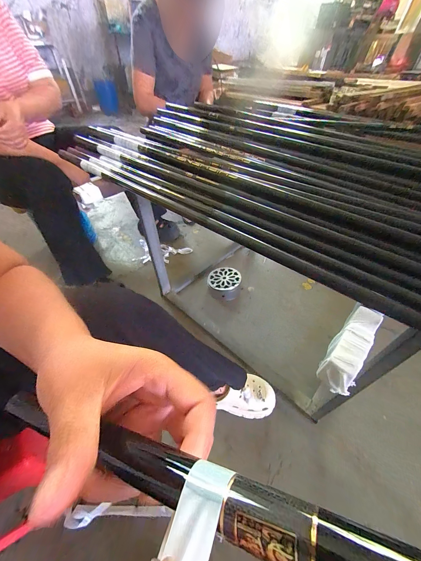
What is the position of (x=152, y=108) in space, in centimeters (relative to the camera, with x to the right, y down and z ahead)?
(-25.0, -74.7, 100.5)

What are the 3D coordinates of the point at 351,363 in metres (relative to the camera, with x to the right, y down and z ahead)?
(0.117, 0.069, 0.178)

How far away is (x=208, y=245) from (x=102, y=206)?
74.3 centimetres

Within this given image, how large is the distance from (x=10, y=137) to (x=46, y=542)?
98.2cm

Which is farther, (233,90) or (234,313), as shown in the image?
(233,90)

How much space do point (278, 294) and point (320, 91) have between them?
139.4cm

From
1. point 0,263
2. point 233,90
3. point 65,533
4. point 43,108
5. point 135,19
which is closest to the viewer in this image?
point 0,263

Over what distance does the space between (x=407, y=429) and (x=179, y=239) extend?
1.109m

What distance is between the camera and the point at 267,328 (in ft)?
2.720

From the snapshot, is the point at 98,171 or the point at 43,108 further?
the point at 43,108

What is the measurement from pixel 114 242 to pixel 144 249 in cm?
19.2

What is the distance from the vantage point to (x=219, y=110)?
2.150ft

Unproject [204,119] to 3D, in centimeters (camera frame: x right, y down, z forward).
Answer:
(-1.6, -44.3, 63.0)

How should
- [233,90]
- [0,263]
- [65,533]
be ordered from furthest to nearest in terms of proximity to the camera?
[233,90] > [65,533] > [0,263]

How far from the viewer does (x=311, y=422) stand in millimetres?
583

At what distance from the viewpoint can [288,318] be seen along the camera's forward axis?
845 millimetres

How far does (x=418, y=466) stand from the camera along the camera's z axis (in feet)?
1.690

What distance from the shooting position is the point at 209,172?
0.396m

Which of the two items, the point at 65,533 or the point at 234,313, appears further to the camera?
the point at 234,313

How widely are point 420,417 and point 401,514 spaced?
0.257 metres

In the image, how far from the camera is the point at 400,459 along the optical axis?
1.736ft

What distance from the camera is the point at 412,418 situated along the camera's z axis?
597mm

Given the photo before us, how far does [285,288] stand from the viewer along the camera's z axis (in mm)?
921
